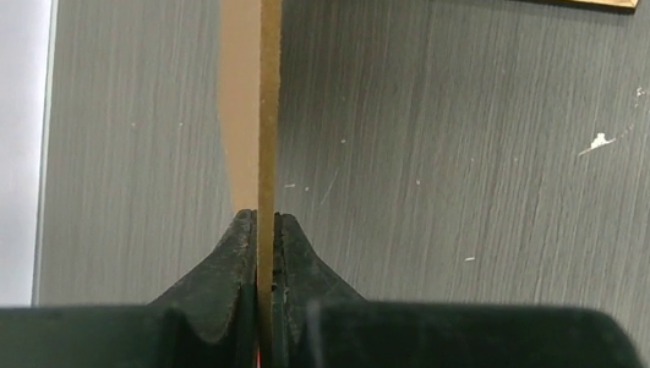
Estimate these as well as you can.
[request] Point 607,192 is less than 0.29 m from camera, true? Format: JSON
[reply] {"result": false}
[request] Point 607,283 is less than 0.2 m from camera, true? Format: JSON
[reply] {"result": false}
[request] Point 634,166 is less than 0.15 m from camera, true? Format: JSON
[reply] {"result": false}
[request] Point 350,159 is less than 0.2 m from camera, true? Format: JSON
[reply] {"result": false}
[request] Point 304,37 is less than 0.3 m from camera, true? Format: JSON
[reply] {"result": false}
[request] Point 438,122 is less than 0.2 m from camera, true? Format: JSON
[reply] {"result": false}
